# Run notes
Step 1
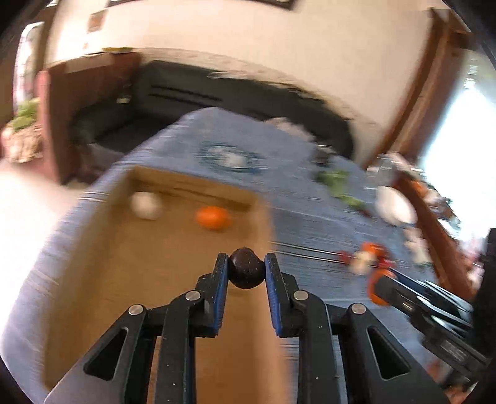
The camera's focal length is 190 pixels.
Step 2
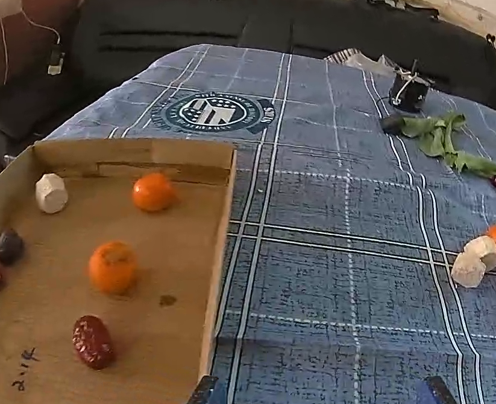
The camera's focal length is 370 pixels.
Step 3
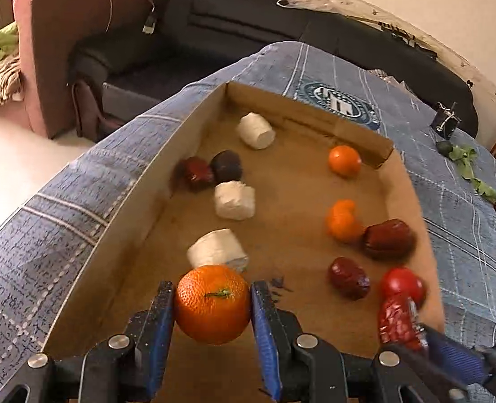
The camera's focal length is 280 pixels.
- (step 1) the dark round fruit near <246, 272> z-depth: 0.11 m.
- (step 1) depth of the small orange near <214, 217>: 0.25 m.
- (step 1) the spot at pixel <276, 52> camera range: 1.11 m.
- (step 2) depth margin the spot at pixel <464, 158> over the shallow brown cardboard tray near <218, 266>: 0.20 m.
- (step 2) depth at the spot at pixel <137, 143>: 0.32 m.
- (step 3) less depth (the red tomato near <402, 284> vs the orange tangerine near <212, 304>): The orange tangerine.
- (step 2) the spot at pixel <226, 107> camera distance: 0.48 m.
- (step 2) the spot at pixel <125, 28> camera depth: 1.40 m.
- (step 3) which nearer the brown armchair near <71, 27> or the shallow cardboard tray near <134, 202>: The shallow cardboard tray.
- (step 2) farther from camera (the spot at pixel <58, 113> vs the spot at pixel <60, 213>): The spot at pixel <58, 113>.
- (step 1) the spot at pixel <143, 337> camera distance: 0.05 m.
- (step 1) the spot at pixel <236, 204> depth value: 0.29 m.
